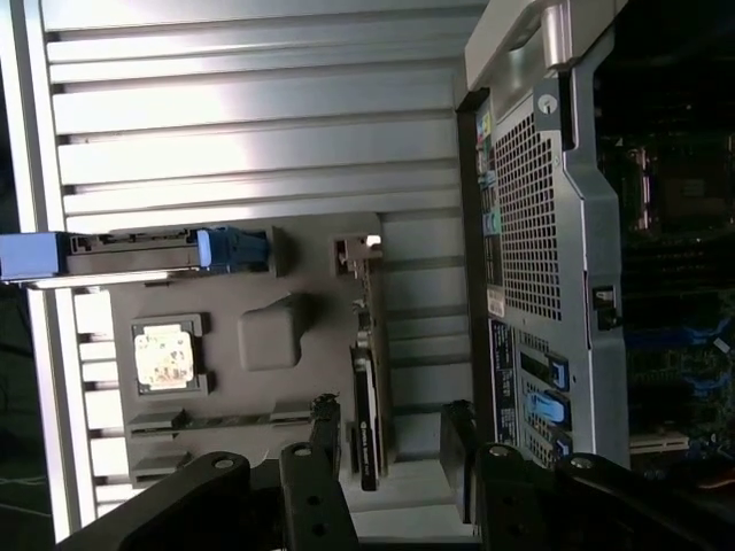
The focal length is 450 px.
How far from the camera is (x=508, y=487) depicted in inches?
3.48

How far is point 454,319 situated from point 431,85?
7.39 inches

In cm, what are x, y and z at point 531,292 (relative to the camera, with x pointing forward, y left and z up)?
(26.3, -9.6, -0.6)

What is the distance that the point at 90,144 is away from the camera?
0.360 metres

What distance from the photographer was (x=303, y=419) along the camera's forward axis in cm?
33.9

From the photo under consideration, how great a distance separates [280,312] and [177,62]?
0.257m

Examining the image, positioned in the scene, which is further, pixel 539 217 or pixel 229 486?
pixel 539 217

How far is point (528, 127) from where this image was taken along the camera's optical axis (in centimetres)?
24.9

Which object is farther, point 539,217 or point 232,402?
point 232,402

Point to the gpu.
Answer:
[368,396]

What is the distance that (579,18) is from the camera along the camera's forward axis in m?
0.195

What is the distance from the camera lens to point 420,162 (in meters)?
0.360

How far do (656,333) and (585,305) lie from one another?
20.1 centimetres

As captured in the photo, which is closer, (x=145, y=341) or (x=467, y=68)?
(x=467, y=68)

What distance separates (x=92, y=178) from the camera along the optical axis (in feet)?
1.183

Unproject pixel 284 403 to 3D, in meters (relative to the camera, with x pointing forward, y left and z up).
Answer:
(0.361, 0.066, -0.098)

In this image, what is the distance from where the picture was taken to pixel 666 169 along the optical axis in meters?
0.344

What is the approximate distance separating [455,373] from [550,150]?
20.4 cm
